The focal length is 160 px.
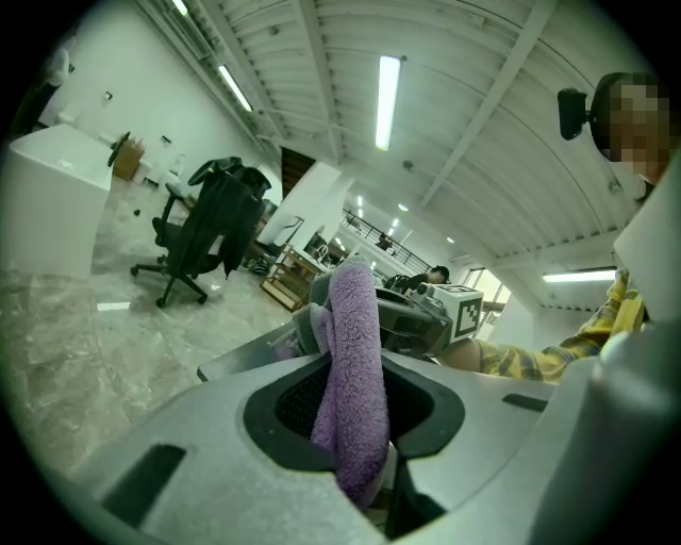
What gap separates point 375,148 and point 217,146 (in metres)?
4.009

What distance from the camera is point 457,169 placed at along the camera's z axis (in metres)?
1.729

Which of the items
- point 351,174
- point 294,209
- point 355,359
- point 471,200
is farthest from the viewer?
point 294,209

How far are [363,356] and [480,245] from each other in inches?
147.04

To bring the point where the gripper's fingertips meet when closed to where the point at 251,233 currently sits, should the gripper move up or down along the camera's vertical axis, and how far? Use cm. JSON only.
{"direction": "up", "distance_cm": 37.3}

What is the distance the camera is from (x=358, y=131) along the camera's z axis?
217.2cm

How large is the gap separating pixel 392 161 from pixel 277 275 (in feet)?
9.270

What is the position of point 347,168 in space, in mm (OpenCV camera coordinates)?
(13, -2158, 2995)

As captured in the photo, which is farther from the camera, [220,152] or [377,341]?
[220,152]

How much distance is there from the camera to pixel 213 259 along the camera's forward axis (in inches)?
40.09

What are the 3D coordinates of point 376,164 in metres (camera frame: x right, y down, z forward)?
(0.562, -2.083, 2.727)

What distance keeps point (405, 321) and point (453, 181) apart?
272.0 cm

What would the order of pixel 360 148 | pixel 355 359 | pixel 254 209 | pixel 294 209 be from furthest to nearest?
pixel 294 209 > pixel 360 148 > pixel 254 209 > pixel 355 359

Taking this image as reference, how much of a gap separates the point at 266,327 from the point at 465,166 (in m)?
3.086

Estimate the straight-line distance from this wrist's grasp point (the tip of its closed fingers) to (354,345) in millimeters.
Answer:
36

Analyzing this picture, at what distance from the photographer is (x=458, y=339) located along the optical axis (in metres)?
0.187

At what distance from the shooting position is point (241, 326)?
1.286 metres

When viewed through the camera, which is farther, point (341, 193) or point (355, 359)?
point (341, 193)

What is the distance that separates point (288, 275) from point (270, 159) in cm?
446.3

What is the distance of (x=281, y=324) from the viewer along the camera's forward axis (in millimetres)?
1800

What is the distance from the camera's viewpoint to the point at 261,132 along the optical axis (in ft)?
10.664

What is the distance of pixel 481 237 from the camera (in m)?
2.503

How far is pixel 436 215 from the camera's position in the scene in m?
2.787

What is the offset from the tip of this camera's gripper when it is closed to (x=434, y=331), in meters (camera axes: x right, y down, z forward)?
(0.107, 0.023, 0.079)

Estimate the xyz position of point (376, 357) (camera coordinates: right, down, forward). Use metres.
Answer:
(0.015, 0.043, 0.077)

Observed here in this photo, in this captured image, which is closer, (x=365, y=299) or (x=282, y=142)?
(x=365, y=299)

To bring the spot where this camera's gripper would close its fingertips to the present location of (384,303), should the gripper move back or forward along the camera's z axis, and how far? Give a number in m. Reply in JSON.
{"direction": "forward", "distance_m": 0.070}
